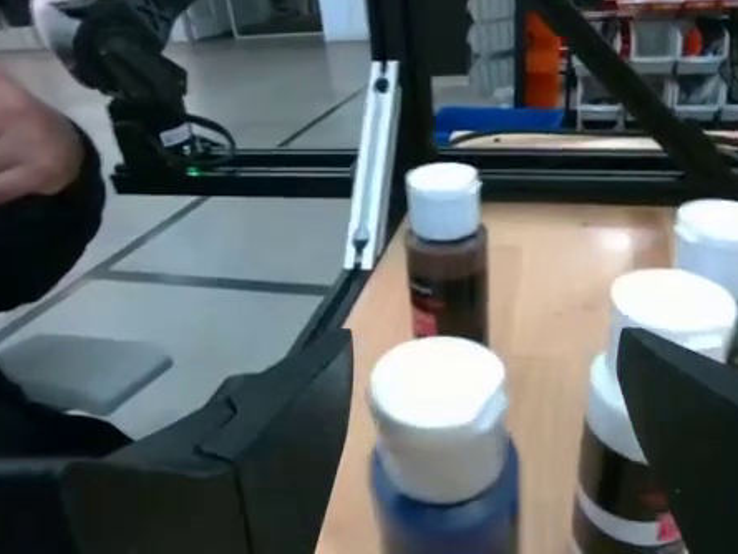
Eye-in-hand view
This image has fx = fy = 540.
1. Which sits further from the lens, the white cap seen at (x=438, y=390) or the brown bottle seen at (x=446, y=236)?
brown bottle
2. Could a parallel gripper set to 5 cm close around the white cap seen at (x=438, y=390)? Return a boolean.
true
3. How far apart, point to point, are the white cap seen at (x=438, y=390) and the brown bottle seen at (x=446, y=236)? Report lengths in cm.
10
